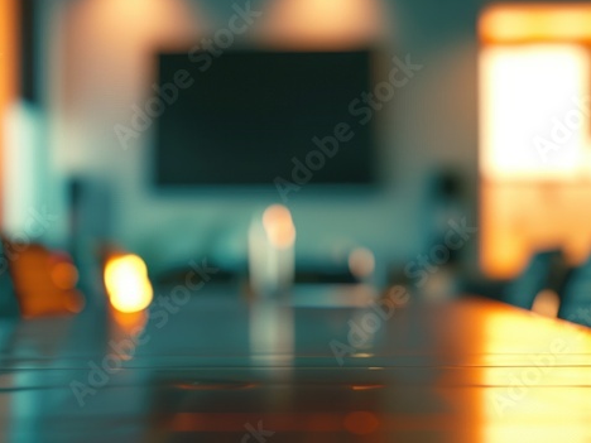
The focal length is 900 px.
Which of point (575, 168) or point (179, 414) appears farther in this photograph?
point (575, 168)

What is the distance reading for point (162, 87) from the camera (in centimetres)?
656

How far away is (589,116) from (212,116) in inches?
121

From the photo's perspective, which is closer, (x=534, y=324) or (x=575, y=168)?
(x=534, y=324)

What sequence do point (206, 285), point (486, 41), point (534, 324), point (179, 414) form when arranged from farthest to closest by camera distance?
point (486, 41)
point (206, 285)
point (534, 324)
point (179, 414)

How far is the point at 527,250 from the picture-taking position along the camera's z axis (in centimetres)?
711

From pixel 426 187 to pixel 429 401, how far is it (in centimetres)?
595

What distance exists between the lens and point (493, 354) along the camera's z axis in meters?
1.09

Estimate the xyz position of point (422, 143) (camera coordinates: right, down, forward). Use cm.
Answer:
(91, -56, 655)

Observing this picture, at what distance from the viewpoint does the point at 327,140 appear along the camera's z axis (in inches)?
257

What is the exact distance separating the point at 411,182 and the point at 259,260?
4.26ft

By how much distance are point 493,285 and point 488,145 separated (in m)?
2.64

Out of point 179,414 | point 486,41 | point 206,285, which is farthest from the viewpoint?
point 486,41

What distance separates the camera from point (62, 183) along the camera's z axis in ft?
21.2

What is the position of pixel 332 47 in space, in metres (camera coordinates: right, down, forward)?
(0.27, -1.26, 6.58)

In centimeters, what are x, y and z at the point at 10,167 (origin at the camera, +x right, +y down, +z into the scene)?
(-197, -38, 615)

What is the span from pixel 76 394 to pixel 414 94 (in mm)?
6037

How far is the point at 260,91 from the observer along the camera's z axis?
655cm

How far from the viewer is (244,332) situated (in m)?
1.43

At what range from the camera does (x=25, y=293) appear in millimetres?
2444

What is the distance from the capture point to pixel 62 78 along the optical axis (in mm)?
6526

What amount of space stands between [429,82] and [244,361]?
5788 mm

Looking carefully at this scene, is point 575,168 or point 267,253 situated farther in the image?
point 575,168
